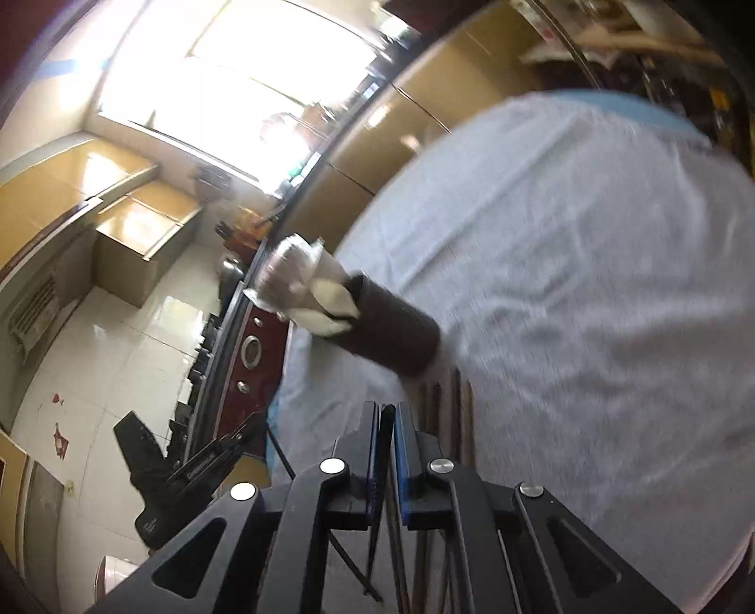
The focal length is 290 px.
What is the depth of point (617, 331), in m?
0.152
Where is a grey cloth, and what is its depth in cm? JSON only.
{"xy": [578, 248], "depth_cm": 19.9}
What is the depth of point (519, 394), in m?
0.203
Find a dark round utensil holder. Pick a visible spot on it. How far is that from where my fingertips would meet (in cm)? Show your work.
Where the fingertips would meet: pixel (384, 413), depth ≈ 12.9 cm
Dark round utensil holder: pixel (391, 333), depth ≈ 26.8 cm
Ahead = object depth - fingertip depth = 26.8 - 12.9 = 13.9 cm
Right of the fingertips ≈ 0.8 cm
Down from the fingertips ≈ -3.6 cm
Straight-line distance = √(ahead² + right² + down²) = √(13.9² + 0.8² + (-3.6)²) = 14.4 cm
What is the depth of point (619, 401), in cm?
13.5
